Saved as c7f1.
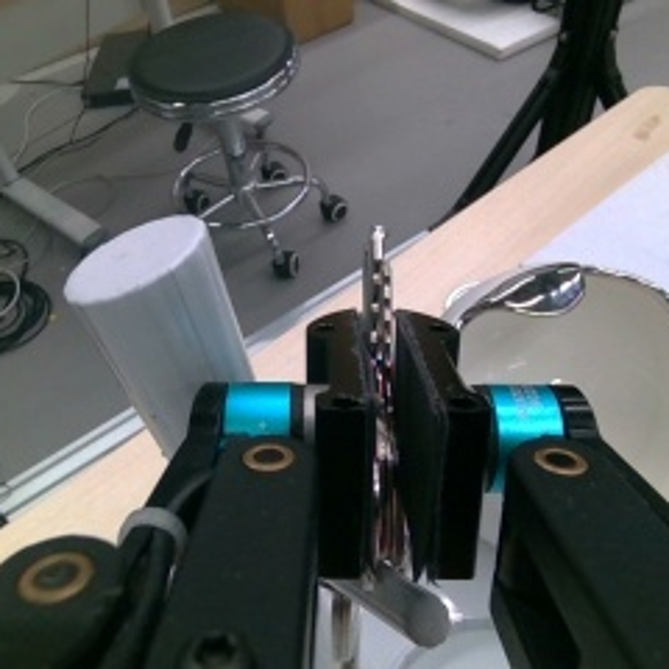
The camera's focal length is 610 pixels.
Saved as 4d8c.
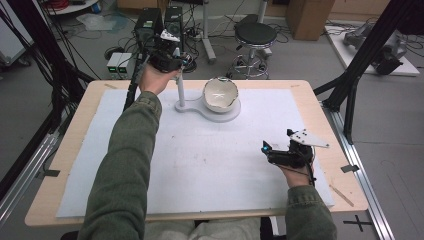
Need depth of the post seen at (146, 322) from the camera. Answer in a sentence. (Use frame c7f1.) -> It's about 7.6cm away.
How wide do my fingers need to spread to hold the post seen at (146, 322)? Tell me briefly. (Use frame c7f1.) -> 1.8cm or so.
